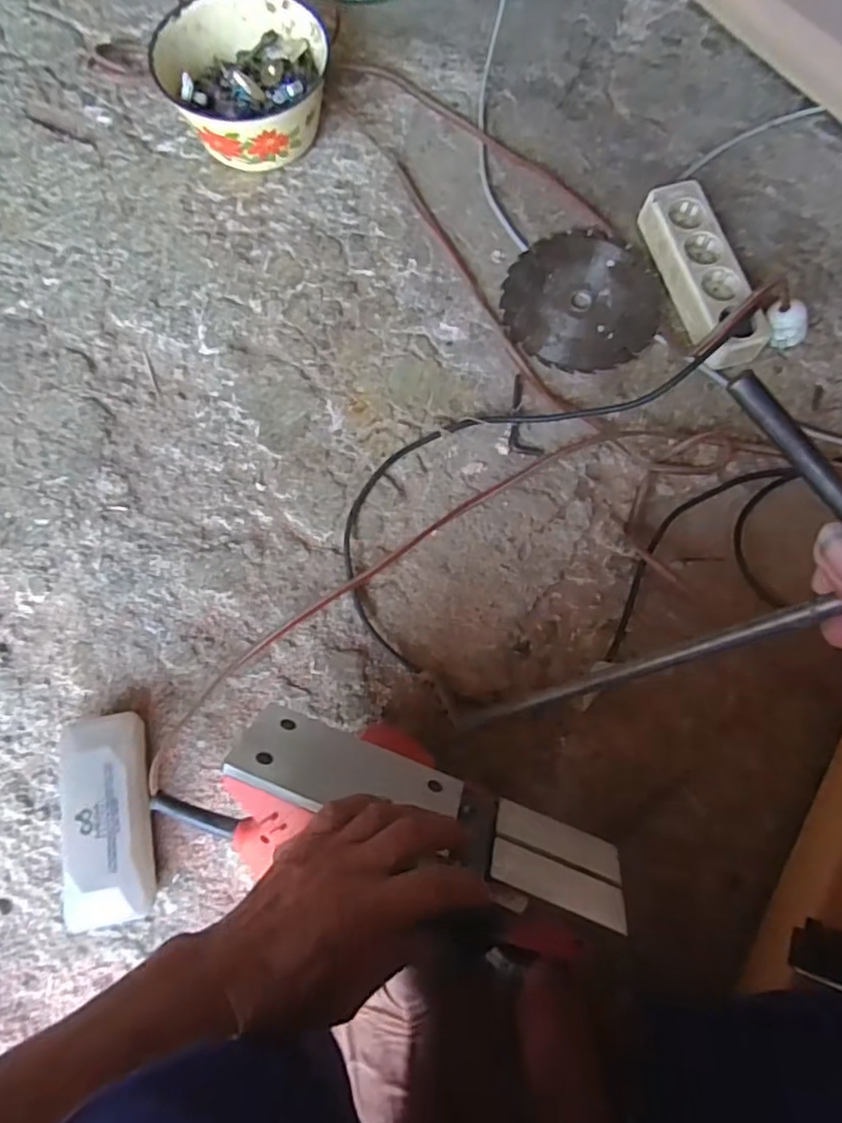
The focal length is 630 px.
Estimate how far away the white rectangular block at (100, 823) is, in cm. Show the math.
Endpoints: (102, 715), (109, 928)
Physical size ≈ 17.1 cm
Apparent size = √((109 - 102)² + (928 - 715)²) = 213 px
Distance from the camera = focal length · physical size / apparent size = 630 · 17.1 / 213 = 50.6 cm
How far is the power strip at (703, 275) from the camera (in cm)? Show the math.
Endpoints: (658, 187), (746, 364)
Physical size ≈ 20.6 cm
Apparent size = √((746 - 658)² + (364 - 187)²) = 198 px
Distance from the camera = focal length · physical size / apparent size = 630 · 20.6 / 198 = 65.5 cm
